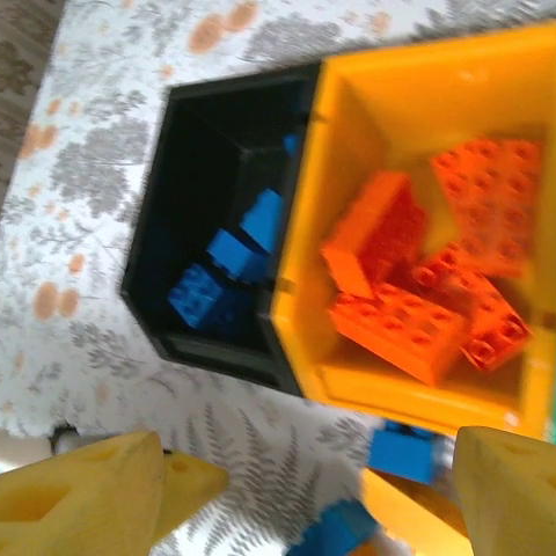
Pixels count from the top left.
How far must the jaws travel forward to reach the level of the blue brick seen at [401, 454] (cm)? Tell me briefly. Roughly 9.5 cm ahead of the tips.
How should the TCP move vertically in its camera image, up or down, to point straight at the orange plastic bin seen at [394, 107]? Tell me briefly. Head up to aim at the orange plastic bin.
The blue brick seen at [401, 454]: lateral and vertical shift needed to align the TCP (cm)? Tell me briefly. I'd say 4.8 cm right and 10.1 cm down.
What's the sideways correction so the jaws line up with the orange plastic bin (cm)? Tell me briefly. 5.0 cm right, roughly.
